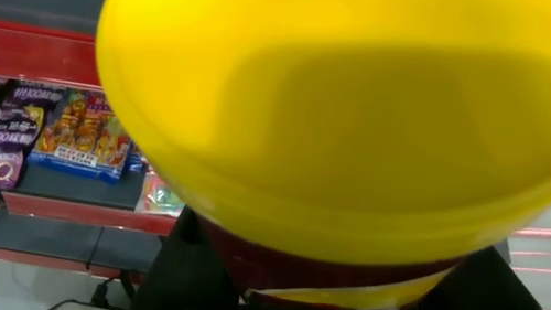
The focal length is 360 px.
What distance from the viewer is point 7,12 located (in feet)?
0.81

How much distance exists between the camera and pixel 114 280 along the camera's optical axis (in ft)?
3.14

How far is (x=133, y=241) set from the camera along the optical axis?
972 mm

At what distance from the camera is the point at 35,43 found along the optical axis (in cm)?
24.4

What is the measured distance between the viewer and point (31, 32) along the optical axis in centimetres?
24.0

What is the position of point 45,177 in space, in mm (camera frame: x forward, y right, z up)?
(627, -390, -38)

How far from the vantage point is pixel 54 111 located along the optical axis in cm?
65.9

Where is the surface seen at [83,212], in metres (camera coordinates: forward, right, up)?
(0.626, -0.326, -0.098)

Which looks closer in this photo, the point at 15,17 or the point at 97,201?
the point at 15,17

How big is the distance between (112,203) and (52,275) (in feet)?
1.73

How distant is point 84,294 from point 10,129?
0.50m

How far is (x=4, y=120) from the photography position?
0.67m

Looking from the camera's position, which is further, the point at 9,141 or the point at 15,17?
the point at 9,141

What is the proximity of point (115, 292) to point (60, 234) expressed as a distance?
213 mm

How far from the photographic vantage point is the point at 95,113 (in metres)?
0.66

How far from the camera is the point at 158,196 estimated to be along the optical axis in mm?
612

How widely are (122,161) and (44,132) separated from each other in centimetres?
14.8

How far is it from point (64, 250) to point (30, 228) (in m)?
0.11

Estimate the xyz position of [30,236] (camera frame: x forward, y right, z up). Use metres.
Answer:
(0.963, -0.637, -0.212)
